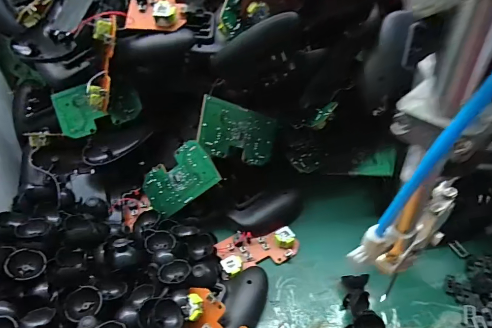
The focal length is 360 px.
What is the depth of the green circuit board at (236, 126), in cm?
37.4
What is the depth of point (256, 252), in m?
0.371
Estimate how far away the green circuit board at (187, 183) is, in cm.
38.8
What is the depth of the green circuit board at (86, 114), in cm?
40.1
